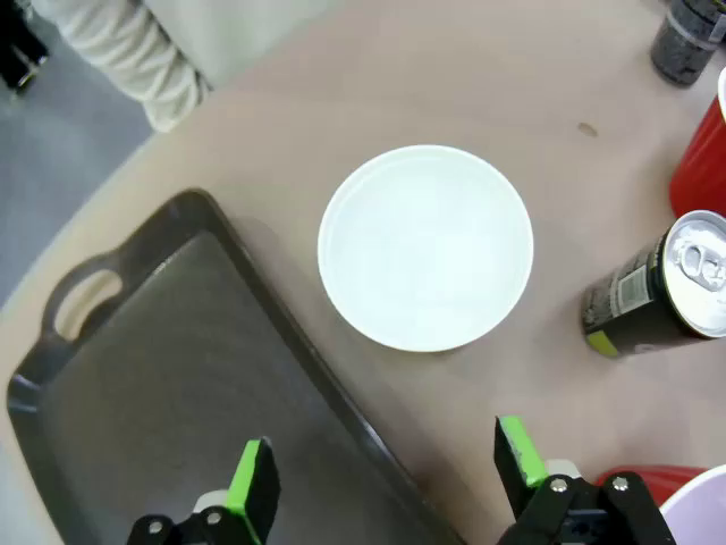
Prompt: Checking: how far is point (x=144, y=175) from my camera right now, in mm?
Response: About 312 mm from the camera.

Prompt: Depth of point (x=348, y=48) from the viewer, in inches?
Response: That's 12.0 in.

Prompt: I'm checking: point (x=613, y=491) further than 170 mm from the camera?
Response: No.

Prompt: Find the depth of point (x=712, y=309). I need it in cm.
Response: Around 11.3 cm.

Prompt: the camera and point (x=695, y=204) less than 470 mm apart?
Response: Yes.

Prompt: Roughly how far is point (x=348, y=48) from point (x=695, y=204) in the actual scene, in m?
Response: Estimated: 0.286 m.

